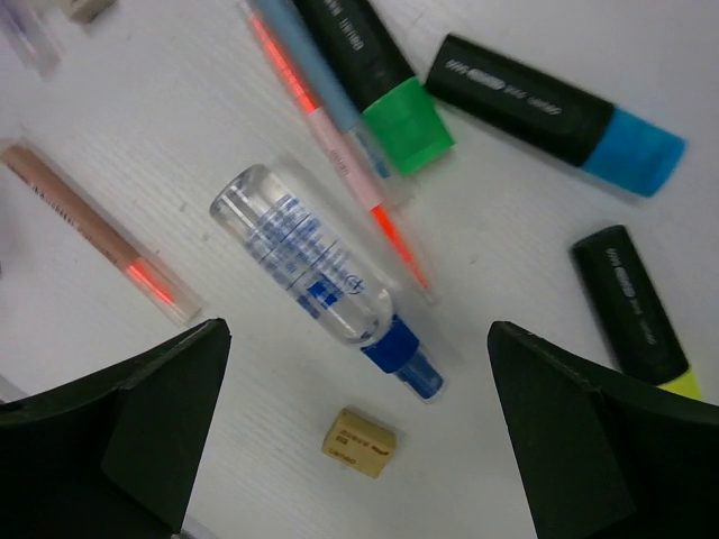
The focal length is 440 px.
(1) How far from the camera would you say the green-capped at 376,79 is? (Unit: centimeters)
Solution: 17.3 cm
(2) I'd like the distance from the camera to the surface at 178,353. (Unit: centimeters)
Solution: 11.1 cm
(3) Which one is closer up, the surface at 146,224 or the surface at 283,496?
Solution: the surface at 146,224
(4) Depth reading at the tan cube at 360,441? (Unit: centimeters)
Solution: 22.1 cm
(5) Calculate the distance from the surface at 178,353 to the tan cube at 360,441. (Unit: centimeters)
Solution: 13.6 cm
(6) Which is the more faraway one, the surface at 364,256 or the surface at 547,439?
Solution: the surface at 364,256
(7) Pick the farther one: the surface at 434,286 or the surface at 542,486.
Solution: the surface at 434,286
